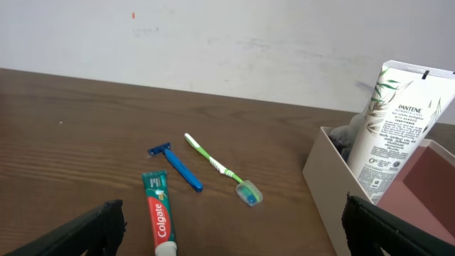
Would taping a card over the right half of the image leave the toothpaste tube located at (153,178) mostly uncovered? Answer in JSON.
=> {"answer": "yes"}
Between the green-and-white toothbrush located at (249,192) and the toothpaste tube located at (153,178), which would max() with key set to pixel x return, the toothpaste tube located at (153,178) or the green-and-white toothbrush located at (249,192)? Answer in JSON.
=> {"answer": "the green-and-white toothbrush"}
